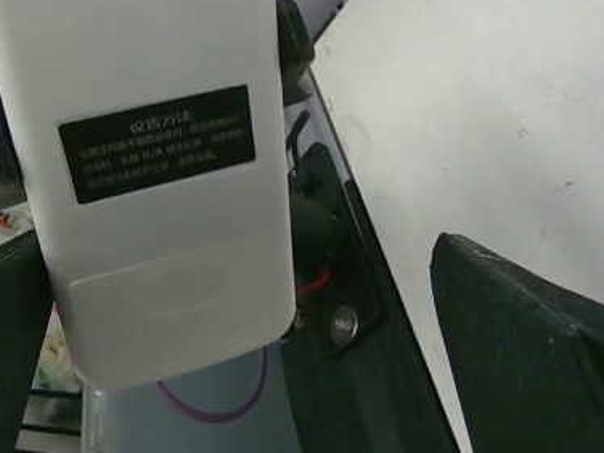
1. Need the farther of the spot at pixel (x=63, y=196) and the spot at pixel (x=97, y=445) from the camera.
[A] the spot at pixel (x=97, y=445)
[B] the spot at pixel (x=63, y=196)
A
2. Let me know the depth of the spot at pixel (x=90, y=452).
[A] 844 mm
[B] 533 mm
A
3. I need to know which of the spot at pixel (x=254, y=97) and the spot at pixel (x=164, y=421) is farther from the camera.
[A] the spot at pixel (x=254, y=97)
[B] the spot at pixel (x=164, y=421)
B
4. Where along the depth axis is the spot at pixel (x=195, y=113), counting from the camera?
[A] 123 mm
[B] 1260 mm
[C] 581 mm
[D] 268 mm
A
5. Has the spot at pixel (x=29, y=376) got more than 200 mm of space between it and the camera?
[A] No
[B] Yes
A
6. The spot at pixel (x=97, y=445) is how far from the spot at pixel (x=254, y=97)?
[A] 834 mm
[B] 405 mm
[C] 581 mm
A
